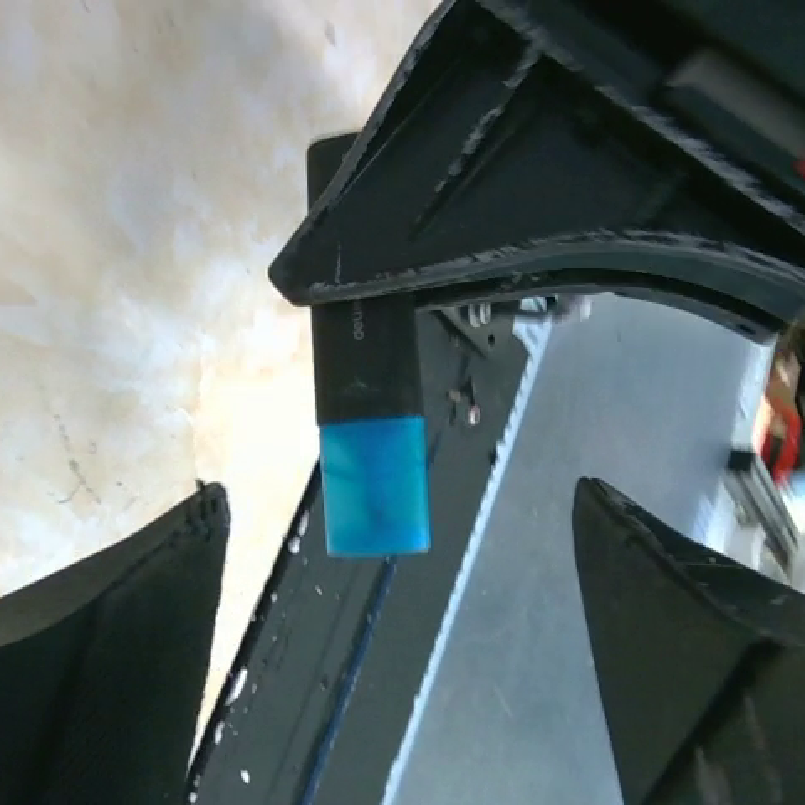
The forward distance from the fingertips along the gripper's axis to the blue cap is 2 cm.
